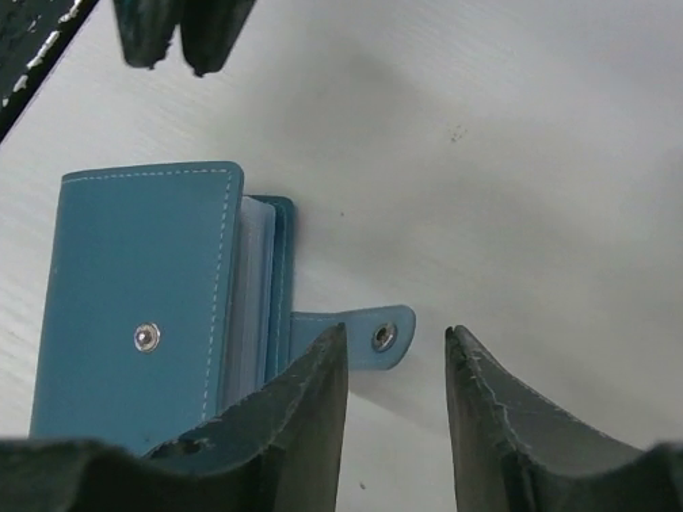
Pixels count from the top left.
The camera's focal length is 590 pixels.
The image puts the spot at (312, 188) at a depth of 22.3 cm.
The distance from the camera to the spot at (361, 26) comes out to 23.4 cm.
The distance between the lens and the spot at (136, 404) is 17.2 cm.
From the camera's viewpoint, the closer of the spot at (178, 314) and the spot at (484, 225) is the spot at (178, 314).
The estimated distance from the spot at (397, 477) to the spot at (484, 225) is 9.9 cm.
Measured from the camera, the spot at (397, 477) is 20.6 cm away.
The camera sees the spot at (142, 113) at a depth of 22.6 cm.
